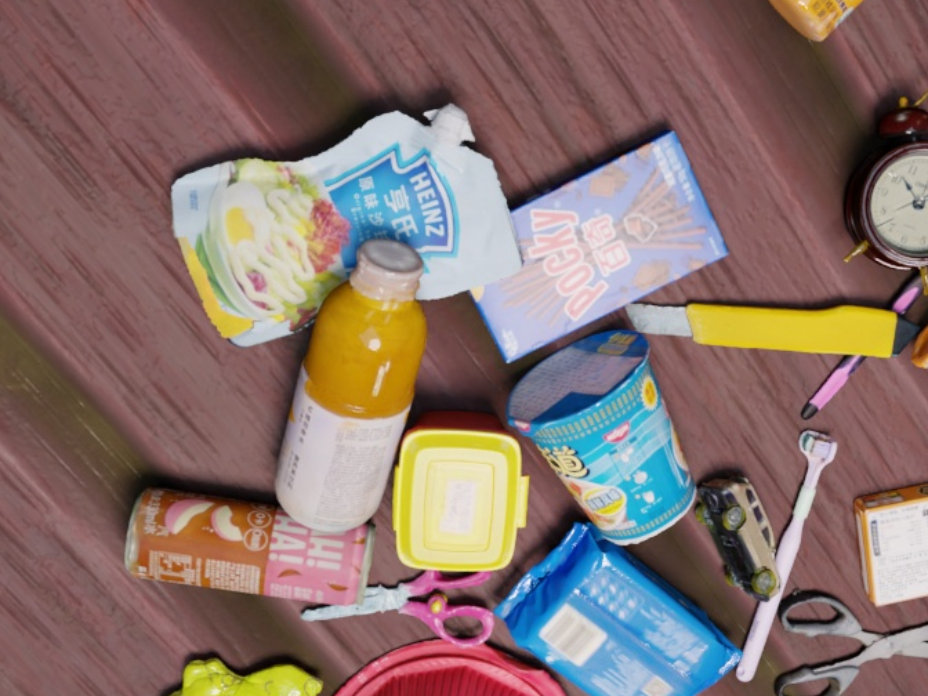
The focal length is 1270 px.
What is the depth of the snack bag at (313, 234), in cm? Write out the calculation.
Opposite edges: (190, 272), (499, 180)
True size ≈ 19.1 cm
Size in the image = √((499 − 190)² + (272 − 180)²) = 322 px
Depth = focal length × true size ÷ size in the image = 1270 × 19.1 ÷ 322 = 75.3 cm
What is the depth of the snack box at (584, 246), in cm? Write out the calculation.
Opposite edges: (476, 303), (702, 192)
True size ≈ 15.7 cm
Size in the image = √((702 − 476)² + (303 − 192)²) = 252 px
Depth = focal length × true size ÷ size in the image = 1270 × 15.7 ÷ 252 = 79.1 cm
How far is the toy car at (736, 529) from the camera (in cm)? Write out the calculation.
Opposite edges: (712, 476), (770, 597)
True size ≈ 9.1 cm
Size in the image = √((770 − 712)² + (597 − 476)²) = 134 px
Depth = focal length × true size ÷ size in the image = 1270 × 9.1 ÷ 134 = 86.2 cm
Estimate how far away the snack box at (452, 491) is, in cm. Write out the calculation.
Opposite edges: (460, 411), (460, 572)
True size ≈ 10.1 cm
Size in the image = 572 − 411 = 161 px
Depth = focal length × true size ÷ size in the image = 1270 × 10.1 ÷ 161 = 79.7 cm
